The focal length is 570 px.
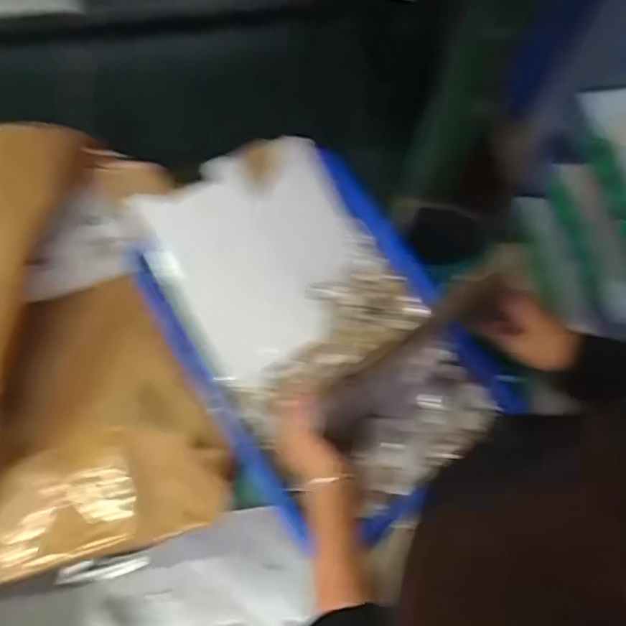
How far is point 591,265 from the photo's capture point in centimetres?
66.1

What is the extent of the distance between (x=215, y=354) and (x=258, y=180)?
0.227m

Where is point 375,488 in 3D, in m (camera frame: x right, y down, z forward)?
(0.072, 0.200, 0.655)

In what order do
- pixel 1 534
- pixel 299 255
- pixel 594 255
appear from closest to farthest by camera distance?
pixel 1 534
pixel 594 255
pixel 299 255

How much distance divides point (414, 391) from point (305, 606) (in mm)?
689

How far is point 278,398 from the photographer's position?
684 mm

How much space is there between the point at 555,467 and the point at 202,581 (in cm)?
97.4

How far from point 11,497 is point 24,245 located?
0.252 metres

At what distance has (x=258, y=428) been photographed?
2.194 ft

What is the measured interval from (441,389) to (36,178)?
1.635 ft

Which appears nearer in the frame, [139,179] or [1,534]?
[1,534]

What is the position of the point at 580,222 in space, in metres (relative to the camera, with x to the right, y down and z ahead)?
(0.297, -0.100, 0.637)

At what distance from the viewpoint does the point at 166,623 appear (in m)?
1.273

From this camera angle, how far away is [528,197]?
78.3 cm

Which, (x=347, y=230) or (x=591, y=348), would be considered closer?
(x=591, y=348)

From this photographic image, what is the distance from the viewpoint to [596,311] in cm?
68.1

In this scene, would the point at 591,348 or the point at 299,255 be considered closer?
the point at 591,348

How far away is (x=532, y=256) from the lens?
773 mm

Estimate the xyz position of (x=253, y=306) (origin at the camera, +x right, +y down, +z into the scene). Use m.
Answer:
(-0.076, -0.009, 0.737)

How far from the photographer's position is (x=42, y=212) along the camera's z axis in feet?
1.920

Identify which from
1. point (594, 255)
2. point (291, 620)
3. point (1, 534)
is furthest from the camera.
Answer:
point (291, 620)

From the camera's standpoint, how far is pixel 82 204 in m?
0.706

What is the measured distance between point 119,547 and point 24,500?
0.347 ft
